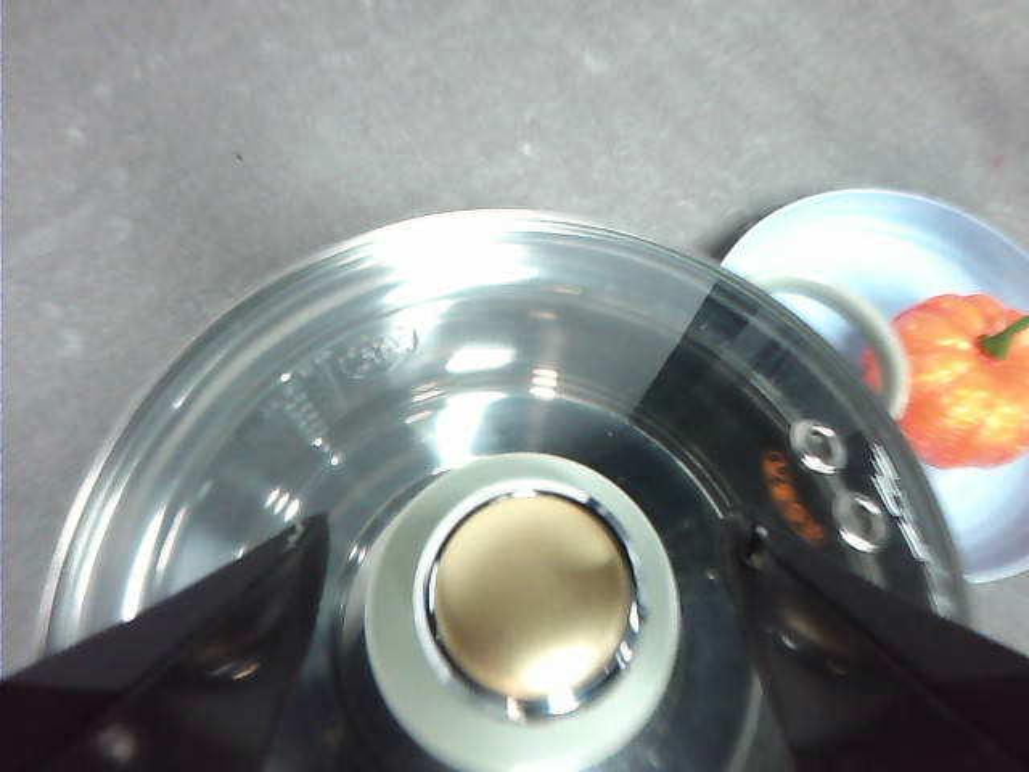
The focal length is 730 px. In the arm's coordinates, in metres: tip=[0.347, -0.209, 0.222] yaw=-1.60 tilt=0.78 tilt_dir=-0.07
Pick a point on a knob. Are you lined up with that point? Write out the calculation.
Knob: at (531, 603)
Going straight down, the gripper lands at: (524, 547)
Offset right in the picture ≈ 0.001 m
Offset up in the picture ≈ -0.011 m
Picture right, in the arm's axes = (cos(yaw), sin(yaw)) = (cos(-1.60), sin(-1.60)) = (-0.029, -1.000)
Picture up, in the arm's axes = (-sin(yaw), cos(yaw)) = (1.000, -0.029)
Move = offset right * picture right + offset up * picture up = 0.001 * (-0.029, -1.000) + (-0.011) * (1.000, -0.029) = (-0.011, -0.001) m
Goal = tip + move = (0.347, -0.209) + (-0.011, -0.001) = (0.336, -0.210) m
Distance to move = sqrt((-0.011)^2 + (-0.001)^2) = 0.011 m
Lined up (within 0.02 m)? 0.011 < 0.02, so yes
